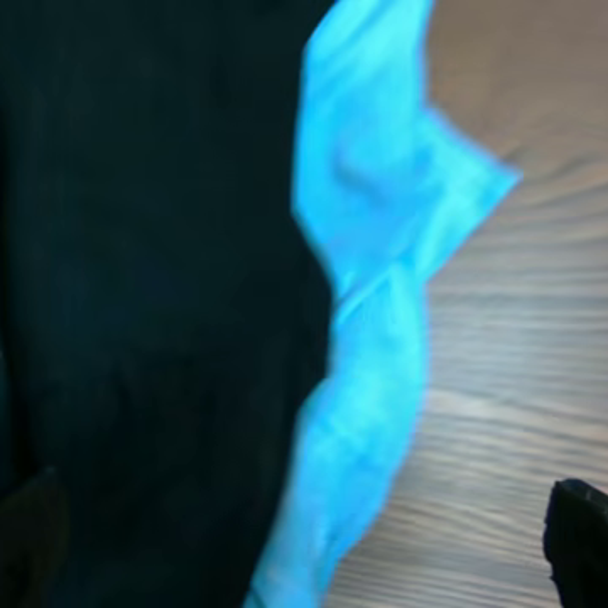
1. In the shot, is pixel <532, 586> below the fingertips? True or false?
true
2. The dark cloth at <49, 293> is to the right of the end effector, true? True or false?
false
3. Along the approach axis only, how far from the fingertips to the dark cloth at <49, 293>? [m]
0.140 m
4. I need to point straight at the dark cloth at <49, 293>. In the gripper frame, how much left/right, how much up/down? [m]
left by 0.110 m and down by 0.025 m
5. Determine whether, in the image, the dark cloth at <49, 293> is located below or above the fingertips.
above
